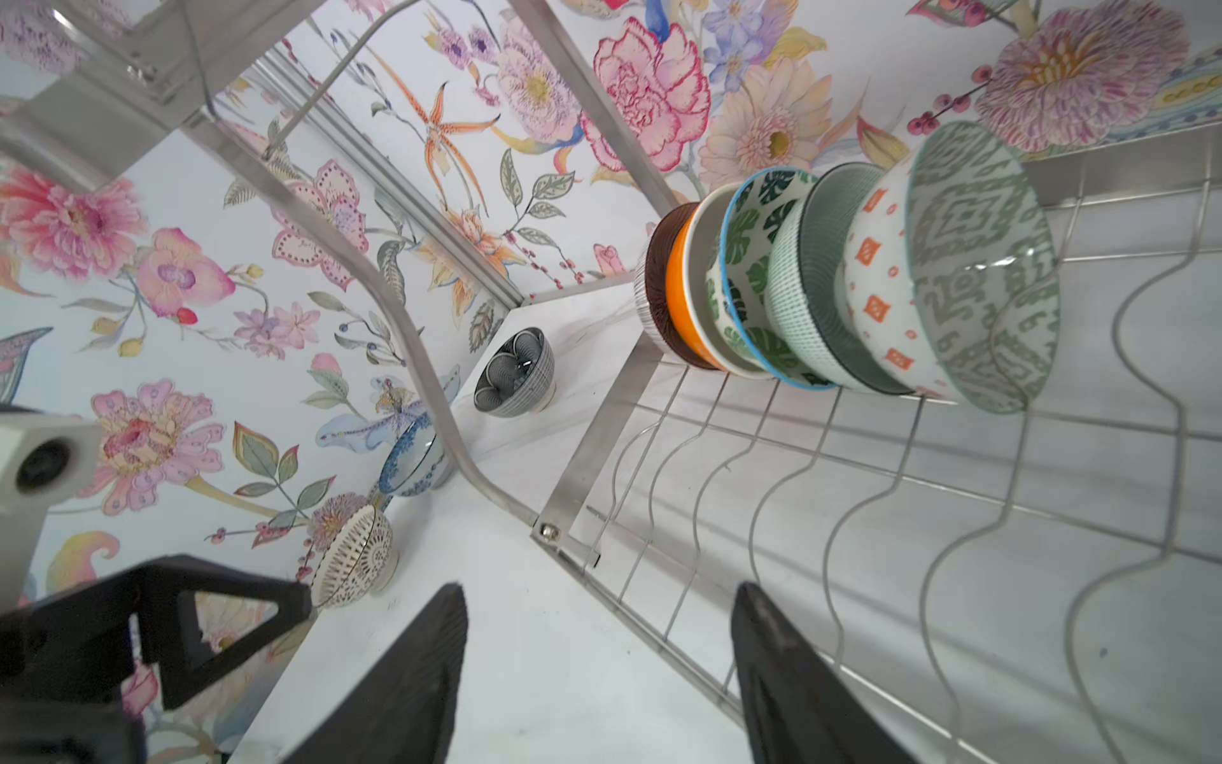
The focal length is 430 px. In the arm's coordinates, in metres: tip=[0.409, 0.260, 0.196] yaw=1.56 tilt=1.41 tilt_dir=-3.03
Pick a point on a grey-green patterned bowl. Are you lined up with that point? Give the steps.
Grey-green patterned bowl: at (986, 264)
Where the gripper would land if lowered vertically: (847, 760)
Gap right in the image ≈ 0.161 m
Gap up in the image ≈ 0.157 m
Image right, in the arm's axes = (cos(yaw), sin(yaw)) = (cos(1.56), sin(1.56)) = (0.011, 1.000)
Image up, in the arm's axes = (-sin(yaw), cos(yaw)) = (-1.000, 0.011)
Move = gap right × image right + gap up × image up = 0.161 × (0.011, 1.000) + 0.157 × (-1.000, 0.011) = (-0.155, 0.163) m
Goal = tip + move = (0.409, 0.260) + (-0.155, 0.163) = (0.254, 0.423) m
Distance to move = √((-0.155)² + 0.163²) = 0.225 m
Lined up (within 0.02 m)? 0.225 ≥ 0.02, so no
